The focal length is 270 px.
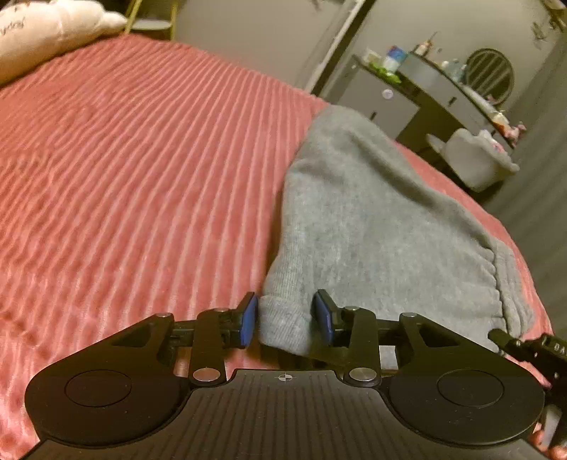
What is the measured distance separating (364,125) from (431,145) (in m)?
1.442

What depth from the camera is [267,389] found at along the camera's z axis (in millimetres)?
61

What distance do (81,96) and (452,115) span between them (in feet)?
5.676

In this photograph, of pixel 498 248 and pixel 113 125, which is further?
pixel 498 248

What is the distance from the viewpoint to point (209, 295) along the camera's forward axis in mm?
178

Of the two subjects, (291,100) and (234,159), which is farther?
(291,100)

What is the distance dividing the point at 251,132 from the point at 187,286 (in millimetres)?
222

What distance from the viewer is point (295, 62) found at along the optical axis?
1569mm

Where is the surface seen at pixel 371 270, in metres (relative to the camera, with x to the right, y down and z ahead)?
(0.070, 0.028, 0.209)

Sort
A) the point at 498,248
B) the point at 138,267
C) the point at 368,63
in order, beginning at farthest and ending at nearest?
the point at 368,63
the point at 498,248
the point at 138,267

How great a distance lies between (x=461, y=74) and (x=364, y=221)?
1.865 metres

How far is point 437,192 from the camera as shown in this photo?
0.280 m

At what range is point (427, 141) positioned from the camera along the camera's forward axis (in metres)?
1.430

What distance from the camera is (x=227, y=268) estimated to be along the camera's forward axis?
19.5cm

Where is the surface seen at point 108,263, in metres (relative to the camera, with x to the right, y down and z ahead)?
(-0.123, 0.019, 0.156)

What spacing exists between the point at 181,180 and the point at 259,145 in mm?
119

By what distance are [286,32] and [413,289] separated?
73.42 inches

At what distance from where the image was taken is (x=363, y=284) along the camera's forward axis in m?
0.198

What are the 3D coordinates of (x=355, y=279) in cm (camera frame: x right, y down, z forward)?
(5.3, 3.2, 19.5)

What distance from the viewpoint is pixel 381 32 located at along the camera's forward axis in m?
1.279

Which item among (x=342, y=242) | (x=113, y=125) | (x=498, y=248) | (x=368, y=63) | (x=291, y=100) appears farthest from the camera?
(x=368, y=63)

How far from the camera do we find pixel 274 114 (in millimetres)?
371

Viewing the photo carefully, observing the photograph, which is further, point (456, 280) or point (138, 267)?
point (456, 280)
